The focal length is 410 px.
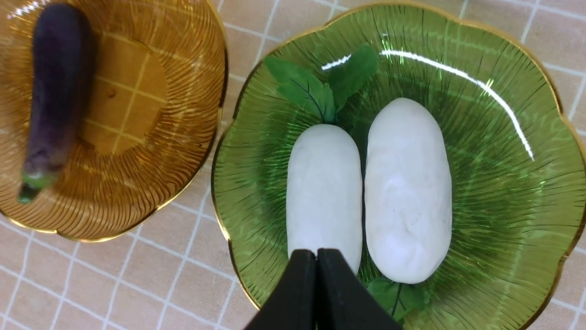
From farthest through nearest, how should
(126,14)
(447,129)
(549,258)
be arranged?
(126,14) → (447,129) → (549,258)

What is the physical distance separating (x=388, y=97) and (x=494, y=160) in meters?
0.09

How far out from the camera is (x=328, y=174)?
279 mm

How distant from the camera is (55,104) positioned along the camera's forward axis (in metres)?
0.34

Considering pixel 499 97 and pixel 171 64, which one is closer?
pixel 499 97

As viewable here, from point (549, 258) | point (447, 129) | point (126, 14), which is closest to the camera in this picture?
point (549, 258)

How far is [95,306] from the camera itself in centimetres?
36.7

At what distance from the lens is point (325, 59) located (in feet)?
1.00

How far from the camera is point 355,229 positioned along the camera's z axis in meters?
0.28

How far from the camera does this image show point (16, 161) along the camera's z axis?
0.37 m

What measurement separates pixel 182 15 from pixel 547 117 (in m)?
0.28

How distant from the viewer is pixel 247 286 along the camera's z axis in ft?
0.97

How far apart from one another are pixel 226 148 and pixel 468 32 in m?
0.19

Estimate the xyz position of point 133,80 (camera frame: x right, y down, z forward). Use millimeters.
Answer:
(-147, -81, 366)

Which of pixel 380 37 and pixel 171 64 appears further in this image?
pixel 171 64

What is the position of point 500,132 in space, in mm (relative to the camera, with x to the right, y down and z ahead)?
(144, -29, 302)

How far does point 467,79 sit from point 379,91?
0.203ft

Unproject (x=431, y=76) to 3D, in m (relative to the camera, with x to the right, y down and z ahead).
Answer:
(0.094, -0.070, 0.302)

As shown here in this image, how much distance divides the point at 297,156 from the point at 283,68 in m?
0.07

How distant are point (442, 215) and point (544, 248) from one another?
78 mm

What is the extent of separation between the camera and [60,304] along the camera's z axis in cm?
37.6

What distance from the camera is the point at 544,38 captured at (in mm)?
309

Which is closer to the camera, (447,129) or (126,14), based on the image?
(447,129)
